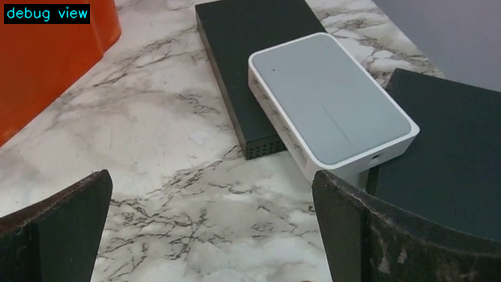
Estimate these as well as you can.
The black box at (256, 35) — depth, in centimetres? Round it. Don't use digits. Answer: twenty-nine centimetres
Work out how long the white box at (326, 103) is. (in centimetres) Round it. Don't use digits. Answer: eleven centimetres
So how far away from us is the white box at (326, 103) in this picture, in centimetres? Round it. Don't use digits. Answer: twenty-two centimetres
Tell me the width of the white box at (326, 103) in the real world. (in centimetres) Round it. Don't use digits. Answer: eight centimetres
